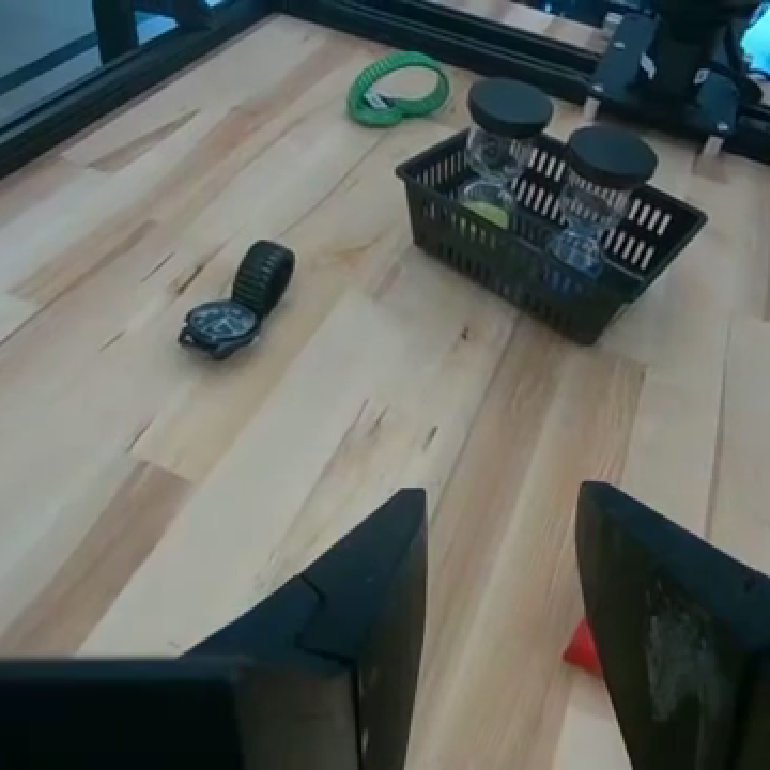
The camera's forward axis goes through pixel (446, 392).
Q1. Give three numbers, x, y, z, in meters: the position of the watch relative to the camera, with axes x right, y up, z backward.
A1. [-0.112, 0.035, -0.349]

